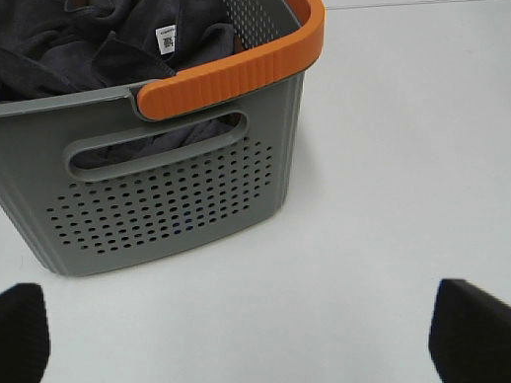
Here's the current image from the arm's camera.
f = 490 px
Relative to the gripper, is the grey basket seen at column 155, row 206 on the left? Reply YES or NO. YES
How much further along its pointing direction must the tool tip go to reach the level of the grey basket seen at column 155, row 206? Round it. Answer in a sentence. The forward distance from the fingertips along the gripper's pointing direction to the grey basket seen at column 155, row 206 is 9 inches.
